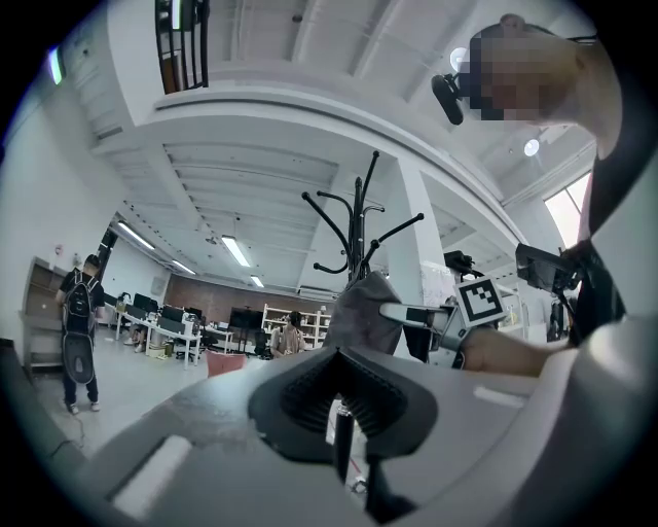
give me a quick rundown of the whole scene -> It's a fisheye view of a large indoor workspace with white walls and a beamed ceiling. A black coat rack rises in the middle, with a person with a blurred face close by on the right holding a device with a square black-and-white marker. Desks with monitors and a few other people are in the background.
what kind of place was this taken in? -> It looks like an open-plan office or lab.
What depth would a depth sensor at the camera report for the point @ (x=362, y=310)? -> Looks like 26.6 cm.
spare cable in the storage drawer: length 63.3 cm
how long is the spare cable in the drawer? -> 63.3 cm
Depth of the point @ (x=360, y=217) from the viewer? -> It's about 47.6 cm away.
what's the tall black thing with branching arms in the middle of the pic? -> a coat rack
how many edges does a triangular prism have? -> 9 edges
